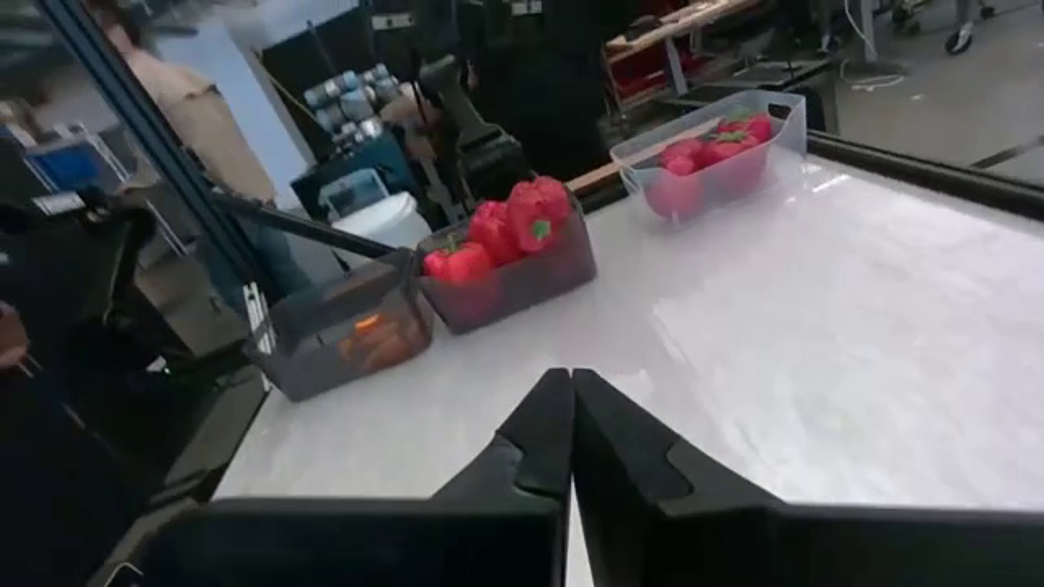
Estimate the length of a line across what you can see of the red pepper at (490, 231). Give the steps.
Physical size ~ 7.6 cm
Edges: (481, 203), (502, 265)
Size in pixels = sqrt((502 - 481)**2 + (265 - 203)**2) = 65 px
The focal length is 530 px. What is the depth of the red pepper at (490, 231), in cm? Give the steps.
Depth = focal length * physical size / size in pixels = 530 * 7.6 / 65 = 62.0 cm
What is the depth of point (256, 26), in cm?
282.6
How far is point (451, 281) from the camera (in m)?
0.55
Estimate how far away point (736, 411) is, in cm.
34.2
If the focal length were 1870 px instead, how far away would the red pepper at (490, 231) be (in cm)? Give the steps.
Depth = focal length * physical size / size in pixels = 1870 * 7.6 / 65 = 218.6 cm
